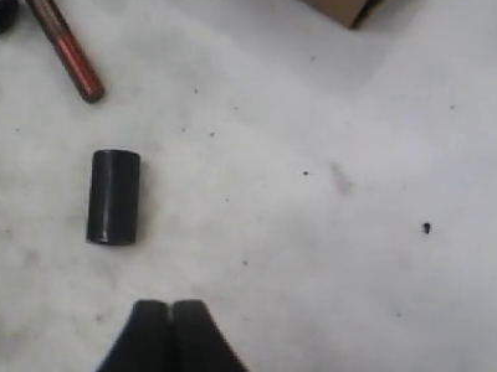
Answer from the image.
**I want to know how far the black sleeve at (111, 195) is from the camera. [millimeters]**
~203 millimeters

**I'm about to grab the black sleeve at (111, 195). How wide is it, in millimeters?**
~17 millimeters

